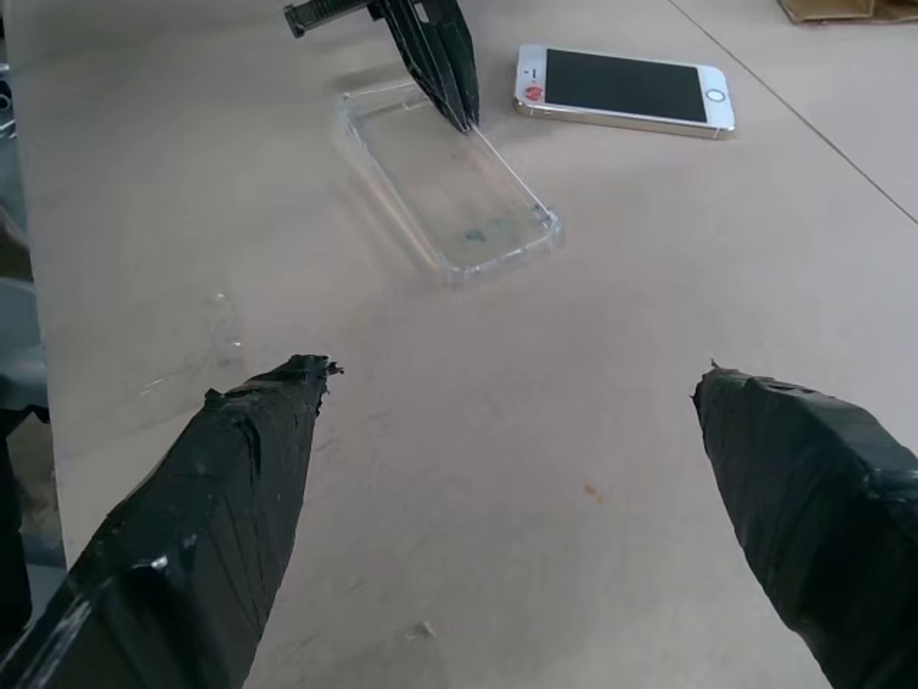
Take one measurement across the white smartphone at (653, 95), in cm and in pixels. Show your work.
Real size ≈ 12.2 cm
Edges: (517, 79), (731, 105)
Size in the image = sqrt((731 - 517)^2 + (105 - 79)^2) = 216 px
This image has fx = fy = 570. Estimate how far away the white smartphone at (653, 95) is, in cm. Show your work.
Distance from the camera = focal length * real size / size in the image = 570 * 12.2 / 216 = 32.2 cm
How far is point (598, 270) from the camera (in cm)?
25.4
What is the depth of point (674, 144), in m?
0.305
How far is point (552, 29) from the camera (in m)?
0.353
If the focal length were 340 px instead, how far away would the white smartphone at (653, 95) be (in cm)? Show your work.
Distance from the camera = focal length * real size / size in the image = 340 * 12.2 / 216 = 19.2 cm
